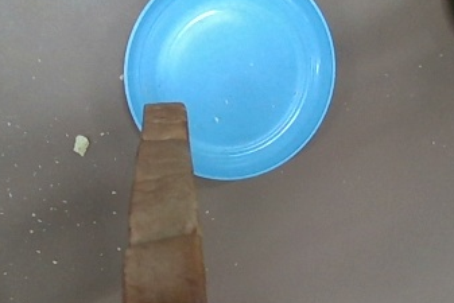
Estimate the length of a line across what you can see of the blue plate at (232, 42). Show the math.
Actual size ≈ 19.8 cm
Edges: (150, 0), (313, 133)
Apparent size = sqrt((313 - 150)^2 + (133 - 0)^2) = 210 px
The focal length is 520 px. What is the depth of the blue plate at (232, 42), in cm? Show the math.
Distance from the camera = focal length * actual size / apparent size = 520 * 19.8 / 210 = 49.0 cm
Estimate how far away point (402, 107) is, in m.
0.545
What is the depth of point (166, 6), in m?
0.459
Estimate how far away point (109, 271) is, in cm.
53.9
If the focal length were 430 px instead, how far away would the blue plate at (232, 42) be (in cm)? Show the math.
Distance from the camera = focal length * actual size / apparent size = 430 * 19.8 / 210 = 40.5 cm
